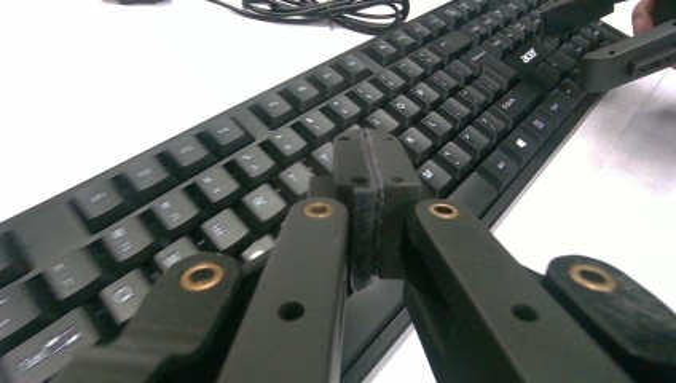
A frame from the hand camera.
(1) In this picture, how far from the camera is the surface at <635, 93> in meters? No need to be exact. Number only.
Solution: 0.27
(2) does the surface at <149, 318> sit closer to the lens than the surface at <528, 171> does
True or false?
Solution: True
(3) How much more distant from the viewpoint is the surface at <506, 155> than the surface at <187, 138> in meters? No need to be exact. Number only.
Solution: 0.03
(4) Measure the surface at <149, 318> to the surface at <335, 35>, straight line. Measure in meters. No need to be exact. Number only.
Solution: 0.24
(5) How far back from the lens is the surface at <440, 24> in meters? No need to be exact. Number only.
Solution: 0.24
(6) Please determine how far apart the surface at <635, 93> and the surface at <187, 138> are. Measure in meters. No need to be exact. Number only.
Solution: 0.33
(7) I need the actual distance from the surface at <506, 155> to the surface at <440, 24>, not the on-screen one. Measure in meters. No need to be exact. Number only.
Solution: 0.11
